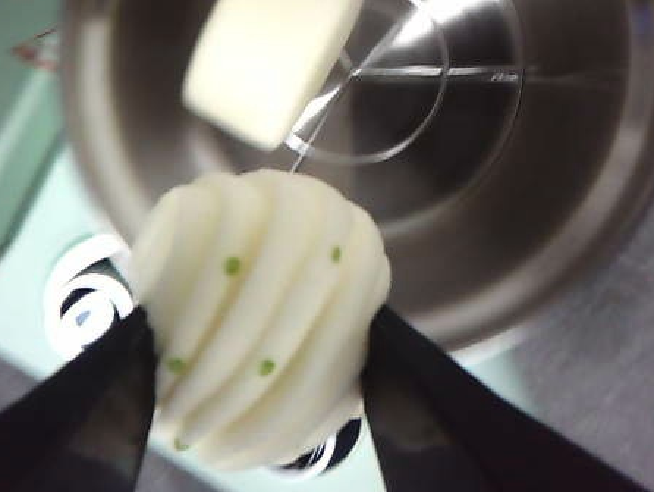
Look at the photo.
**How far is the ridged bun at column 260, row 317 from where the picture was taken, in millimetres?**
About 109mm

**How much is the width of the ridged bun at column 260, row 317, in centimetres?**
About 4.1cm

